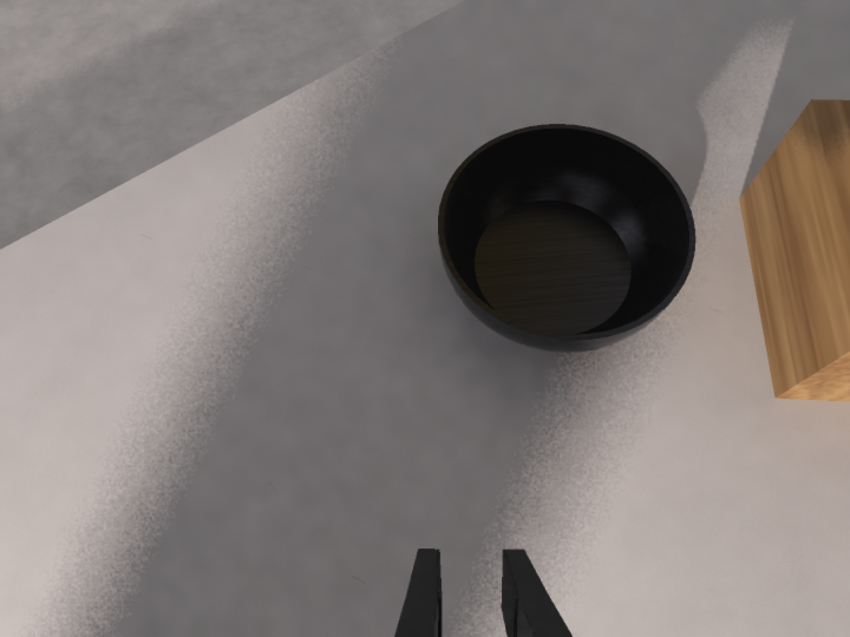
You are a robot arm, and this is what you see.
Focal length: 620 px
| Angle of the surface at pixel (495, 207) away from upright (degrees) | 46 deg |
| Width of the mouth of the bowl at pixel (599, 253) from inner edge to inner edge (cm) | 8.9 cm |
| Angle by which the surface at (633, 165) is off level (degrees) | 85 deg |
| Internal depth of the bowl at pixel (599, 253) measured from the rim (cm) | 3.1 cm |
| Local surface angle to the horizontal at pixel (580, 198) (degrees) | 42 deg |
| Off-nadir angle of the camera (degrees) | 25 deg |
